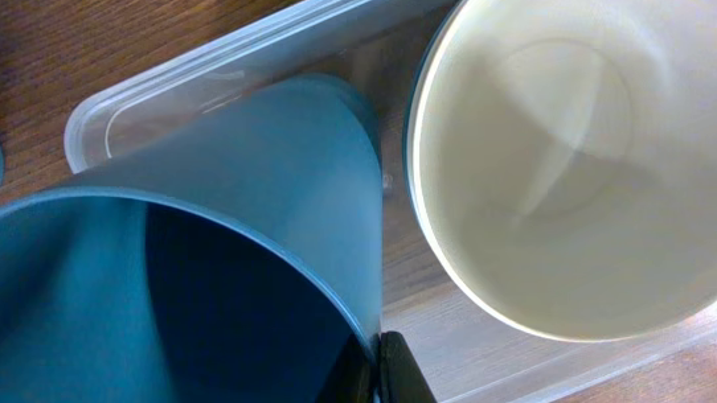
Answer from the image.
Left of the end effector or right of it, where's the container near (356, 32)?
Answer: Left
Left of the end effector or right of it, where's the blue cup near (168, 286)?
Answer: Left
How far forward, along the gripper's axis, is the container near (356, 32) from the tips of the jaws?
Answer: Approximately 7.0 inches
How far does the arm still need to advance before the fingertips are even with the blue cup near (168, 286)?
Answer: Approximately 1.7 inches
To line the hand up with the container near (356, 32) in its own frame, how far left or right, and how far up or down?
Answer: 0.5 inches to the left, 2.1 inches up
